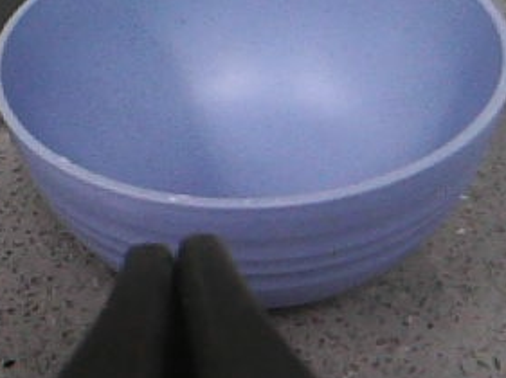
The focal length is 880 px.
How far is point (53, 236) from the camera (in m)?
0.30
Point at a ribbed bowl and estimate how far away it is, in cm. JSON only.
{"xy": [289, 92], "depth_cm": 32.5}
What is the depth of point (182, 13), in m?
0.33
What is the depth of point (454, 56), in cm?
27.1
